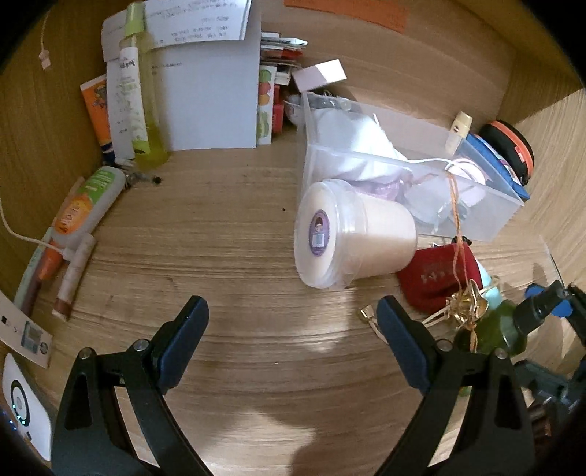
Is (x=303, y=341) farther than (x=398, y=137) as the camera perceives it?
No

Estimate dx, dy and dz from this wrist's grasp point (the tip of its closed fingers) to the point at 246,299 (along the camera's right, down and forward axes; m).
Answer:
(-0.030, 0.006, 0.011)

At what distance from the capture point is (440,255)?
0.510ft

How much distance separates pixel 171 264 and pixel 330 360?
130mm

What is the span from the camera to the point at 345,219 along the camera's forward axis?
108 mm

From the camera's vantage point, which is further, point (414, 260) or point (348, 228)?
point (414, 260)

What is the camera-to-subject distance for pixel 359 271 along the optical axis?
12.3cm

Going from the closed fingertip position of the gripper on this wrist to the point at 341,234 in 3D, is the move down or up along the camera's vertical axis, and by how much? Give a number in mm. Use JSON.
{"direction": "up", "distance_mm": 36}

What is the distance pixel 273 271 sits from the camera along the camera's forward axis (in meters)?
0.158

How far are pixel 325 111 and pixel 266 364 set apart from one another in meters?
0.212

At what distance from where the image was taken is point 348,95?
13.13 inches

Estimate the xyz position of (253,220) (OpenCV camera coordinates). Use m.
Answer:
(-0.033, -0.014, 0.189)

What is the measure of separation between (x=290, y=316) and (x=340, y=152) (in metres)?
0.107

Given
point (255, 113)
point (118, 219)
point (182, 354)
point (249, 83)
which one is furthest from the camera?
point (255, 113)

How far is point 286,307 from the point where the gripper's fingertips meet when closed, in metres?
0.016

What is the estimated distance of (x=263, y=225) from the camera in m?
0.187

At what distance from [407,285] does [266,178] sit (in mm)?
171

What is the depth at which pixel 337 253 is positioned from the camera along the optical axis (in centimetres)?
10.9

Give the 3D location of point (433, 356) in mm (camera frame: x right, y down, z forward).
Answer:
(50, 43, 60)

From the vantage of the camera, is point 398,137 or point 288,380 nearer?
point 288,380

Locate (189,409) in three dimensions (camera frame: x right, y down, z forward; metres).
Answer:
(-0.058, 0.097, 0.089)

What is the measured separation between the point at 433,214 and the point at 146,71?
1.080 feet

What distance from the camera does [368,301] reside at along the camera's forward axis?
0.148 m

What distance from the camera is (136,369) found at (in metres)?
0.051

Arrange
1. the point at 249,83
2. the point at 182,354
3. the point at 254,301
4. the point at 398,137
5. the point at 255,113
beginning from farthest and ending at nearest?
the point at 398,137, the point at 255,113, the point at 249,83, the point at 254,301, the point at 182,354

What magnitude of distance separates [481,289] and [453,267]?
0.112 feet

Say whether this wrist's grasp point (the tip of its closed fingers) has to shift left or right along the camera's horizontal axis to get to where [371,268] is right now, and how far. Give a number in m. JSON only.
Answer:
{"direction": "right", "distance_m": 0.046}
